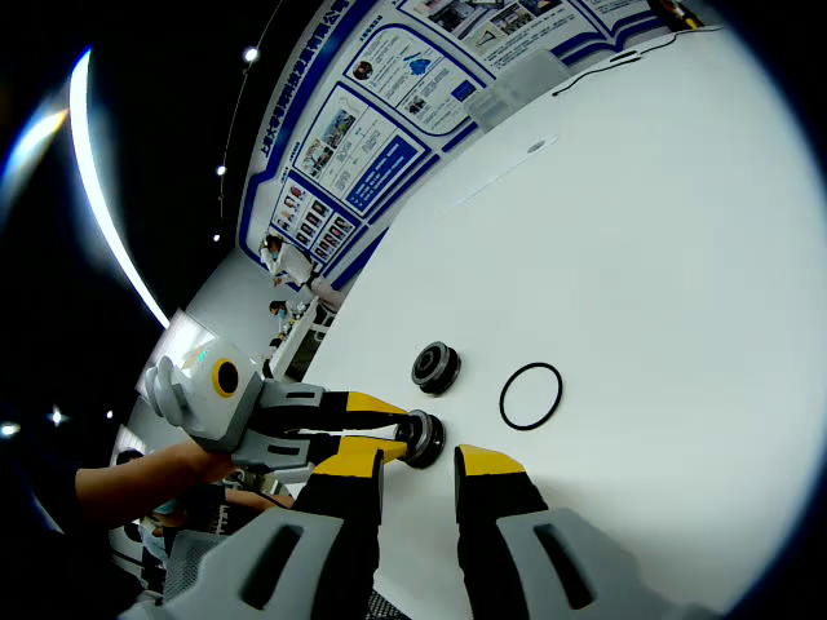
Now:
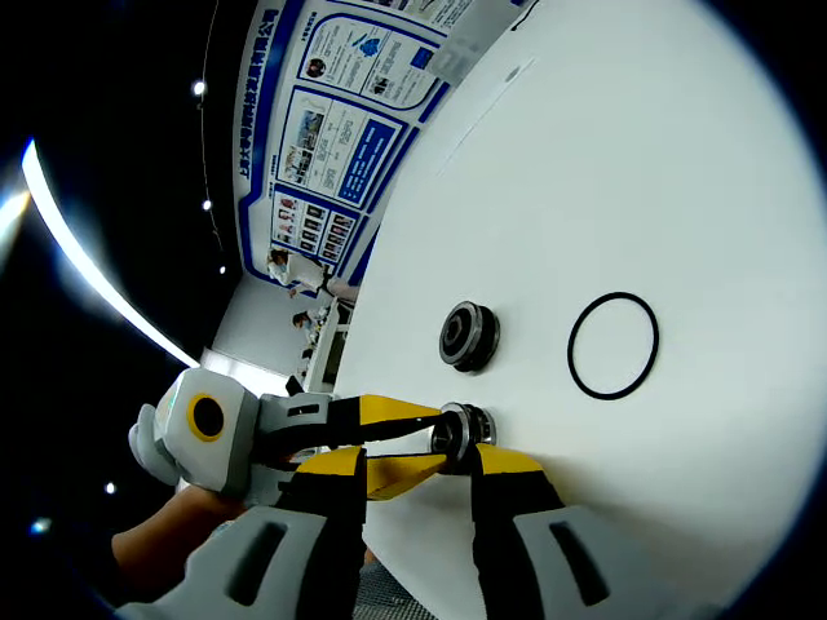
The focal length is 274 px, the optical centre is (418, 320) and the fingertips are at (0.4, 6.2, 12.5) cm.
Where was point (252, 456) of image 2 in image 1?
[249, 423]
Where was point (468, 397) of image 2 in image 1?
[426, 411]
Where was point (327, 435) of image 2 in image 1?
[319, 419]
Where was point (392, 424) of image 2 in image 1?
[369, 415]
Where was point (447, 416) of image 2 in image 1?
[413, 418]
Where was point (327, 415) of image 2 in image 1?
[320, 401]
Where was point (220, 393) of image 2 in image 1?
[238, 363]
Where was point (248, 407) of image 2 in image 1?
[255, 383]
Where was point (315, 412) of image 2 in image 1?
[311, 398]
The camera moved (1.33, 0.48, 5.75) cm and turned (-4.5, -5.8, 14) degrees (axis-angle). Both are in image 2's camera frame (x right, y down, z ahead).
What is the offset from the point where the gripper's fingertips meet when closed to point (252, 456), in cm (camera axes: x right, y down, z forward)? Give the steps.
Same point in image 1: (249, 423)
Lens distortion: too large to triangulate
Depth ≈ 14.0 cm
Right of the camera ≈ -11.0 cm
Down from the camera ≈ 9.0 cm
From the fingertips = (right, down, depth) − fingertips = (-11.0, 9.0, 14.0) − (0.4, 6.2, 12.5) = (-11.4, 2.8, 1.5) cm
Between the fingers? no
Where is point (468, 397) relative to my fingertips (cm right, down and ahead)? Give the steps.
Same point in image 1: (426, 411)
Lens distortion: too large to triangulate
Depth ≈ 16.7 cm
Right of the camera ≈ 3.1 cm
Down from the camera ≈ 4.9 cm
From the fingertips = (right, down, depth) − fingertips = (3.1, 4.9, 16.7) − (0.4, 6.2, 12.5) = (2.7, -1.3, 4.2) cm
Between the fingers? no
